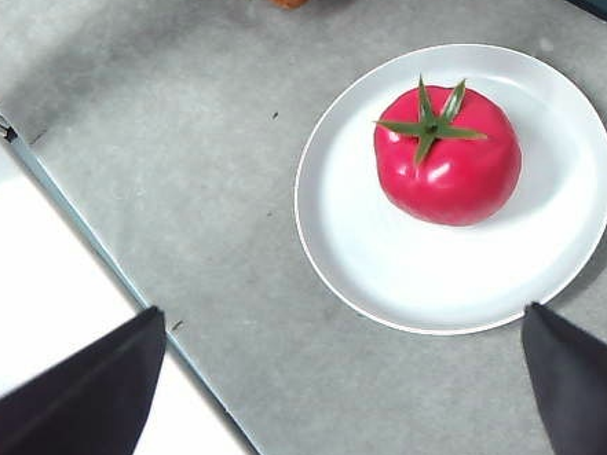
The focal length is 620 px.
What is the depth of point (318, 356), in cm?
35.9
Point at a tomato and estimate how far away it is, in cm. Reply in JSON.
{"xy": [448, 149], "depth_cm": 31.8}
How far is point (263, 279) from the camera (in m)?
0.39
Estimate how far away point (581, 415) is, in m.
0.10
